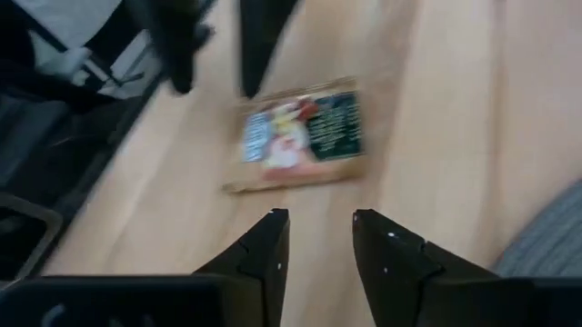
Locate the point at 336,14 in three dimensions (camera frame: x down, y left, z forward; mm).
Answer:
(-113, -34, 217)

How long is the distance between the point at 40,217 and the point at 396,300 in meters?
0.202

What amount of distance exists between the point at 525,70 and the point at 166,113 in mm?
225

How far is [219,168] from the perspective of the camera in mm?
179

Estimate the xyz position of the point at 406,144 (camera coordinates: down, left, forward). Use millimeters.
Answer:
(-11, -58, 148)

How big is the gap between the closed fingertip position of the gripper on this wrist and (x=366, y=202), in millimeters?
39

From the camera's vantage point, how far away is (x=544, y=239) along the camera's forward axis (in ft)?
0.361

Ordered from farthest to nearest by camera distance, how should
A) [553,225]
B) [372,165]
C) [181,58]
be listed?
1. [181,58]
2. [372,165]
3. [553,225]

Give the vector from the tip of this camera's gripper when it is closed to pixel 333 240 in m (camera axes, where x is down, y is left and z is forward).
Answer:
(0.016, -0.009, 0.027)

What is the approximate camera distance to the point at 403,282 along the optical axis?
0.068 metres

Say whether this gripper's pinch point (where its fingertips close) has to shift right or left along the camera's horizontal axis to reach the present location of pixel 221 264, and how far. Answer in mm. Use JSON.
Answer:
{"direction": "left", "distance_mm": 26}

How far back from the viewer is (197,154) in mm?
190

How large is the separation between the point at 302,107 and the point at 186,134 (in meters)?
0.083

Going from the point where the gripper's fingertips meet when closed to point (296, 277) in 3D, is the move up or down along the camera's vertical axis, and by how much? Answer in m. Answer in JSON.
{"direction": "down", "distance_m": 0.032}

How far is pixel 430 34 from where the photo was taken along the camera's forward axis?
0.179 metres

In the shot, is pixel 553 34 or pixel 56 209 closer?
pixel 553 34

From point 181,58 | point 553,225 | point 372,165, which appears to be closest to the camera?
point 553,225

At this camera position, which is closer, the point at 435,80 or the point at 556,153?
the point at 556,153

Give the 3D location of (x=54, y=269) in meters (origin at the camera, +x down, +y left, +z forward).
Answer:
(0.064, 0.146, 0.180)

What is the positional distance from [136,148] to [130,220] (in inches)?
2.27

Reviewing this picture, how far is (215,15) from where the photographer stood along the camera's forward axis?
0.272 metres

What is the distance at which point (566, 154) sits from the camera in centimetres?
12.2

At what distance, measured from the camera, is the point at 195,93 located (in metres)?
0.223

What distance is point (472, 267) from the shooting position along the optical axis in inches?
2.46

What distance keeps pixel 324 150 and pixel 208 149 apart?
0.251ft

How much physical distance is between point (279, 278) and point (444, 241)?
77 mm

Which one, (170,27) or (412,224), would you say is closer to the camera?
(412,224)
